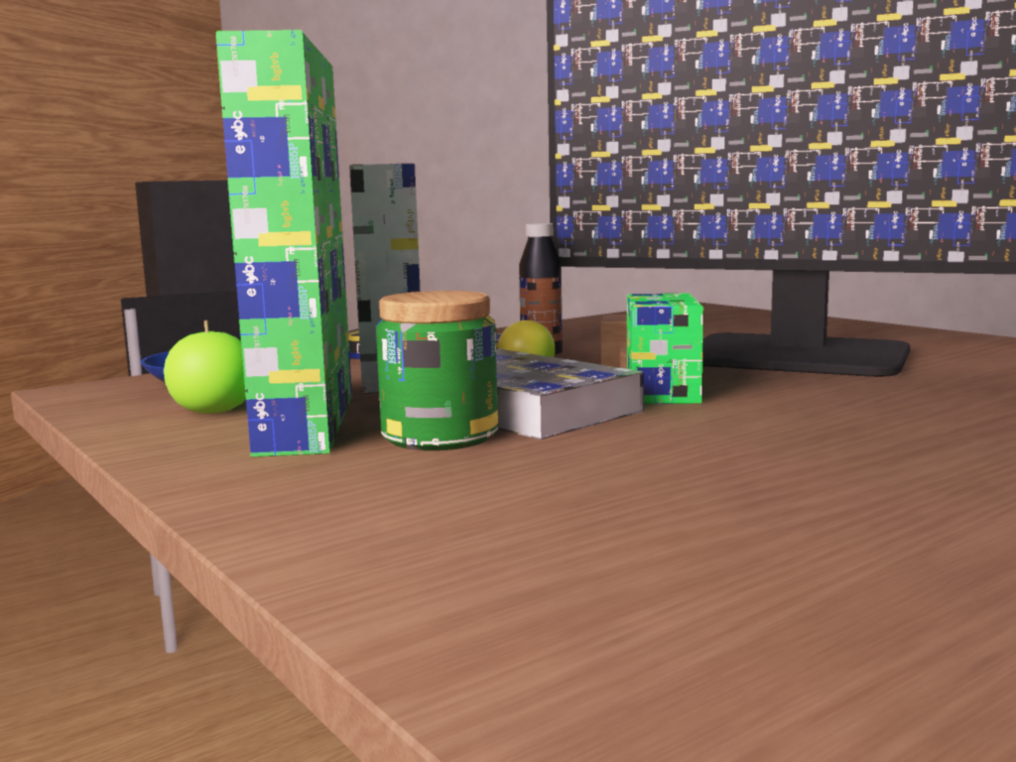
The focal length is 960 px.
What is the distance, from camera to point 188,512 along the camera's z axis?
582 millimetres

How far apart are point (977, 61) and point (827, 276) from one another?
24.4cm

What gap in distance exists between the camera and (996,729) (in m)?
0.335

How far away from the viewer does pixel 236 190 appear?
2.164 ft

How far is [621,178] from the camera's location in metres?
1.072

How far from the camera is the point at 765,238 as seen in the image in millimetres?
1016

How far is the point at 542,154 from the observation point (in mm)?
4207

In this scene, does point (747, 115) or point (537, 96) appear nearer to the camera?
point (747, 115)

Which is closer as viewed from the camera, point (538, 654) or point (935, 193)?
point (538, 654)

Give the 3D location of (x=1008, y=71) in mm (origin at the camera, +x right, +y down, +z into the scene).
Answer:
(463, -286, 891)

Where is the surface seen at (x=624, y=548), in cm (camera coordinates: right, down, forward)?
(6.1, 8.8, 50.8)

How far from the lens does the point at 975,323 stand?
146.33 inches

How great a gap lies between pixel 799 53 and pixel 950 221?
0.735ft

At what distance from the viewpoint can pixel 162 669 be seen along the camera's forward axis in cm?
232.4

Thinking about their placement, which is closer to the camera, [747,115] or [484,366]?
[484,366]

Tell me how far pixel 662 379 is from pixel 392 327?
0.257m

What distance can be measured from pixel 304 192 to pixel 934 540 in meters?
0.450

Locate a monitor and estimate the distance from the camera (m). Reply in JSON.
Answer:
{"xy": [785, 151], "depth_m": 0.990}
